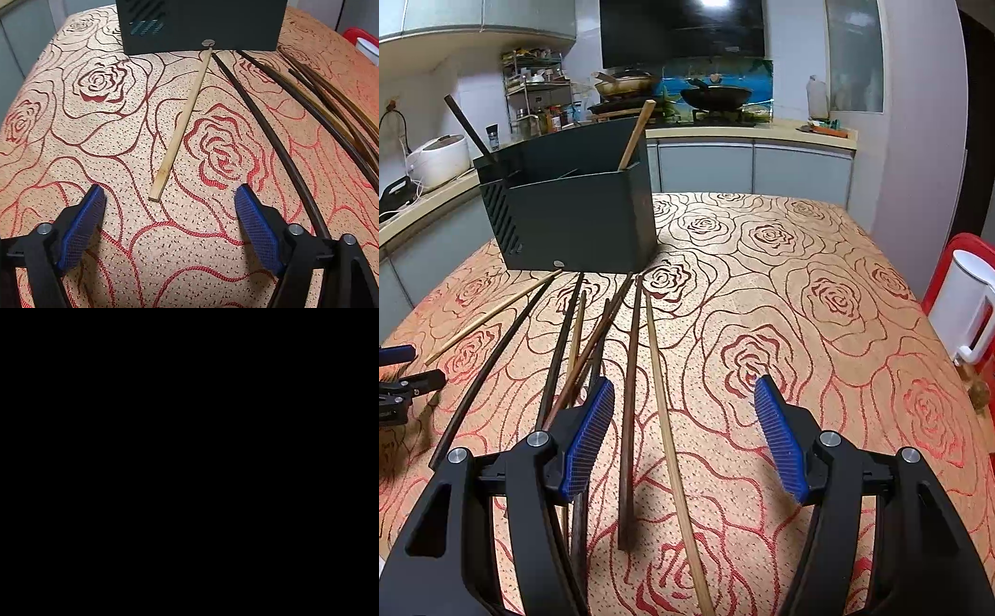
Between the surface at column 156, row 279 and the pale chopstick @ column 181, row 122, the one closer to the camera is the surface at column 156, row 279.
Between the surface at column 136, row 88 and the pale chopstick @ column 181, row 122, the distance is 6.1 cm.
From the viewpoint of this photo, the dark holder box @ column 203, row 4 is 18.4 cm away.
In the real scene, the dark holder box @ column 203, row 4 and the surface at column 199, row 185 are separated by 18.9 cm, point to point.
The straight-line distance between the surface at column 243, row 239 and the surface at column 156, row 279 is 5.3 cm.
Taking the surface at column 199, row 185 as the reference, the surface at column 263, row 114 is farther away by 4.1 cm.
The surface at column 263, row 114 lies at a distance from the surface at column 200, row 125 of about 5.9 cm.
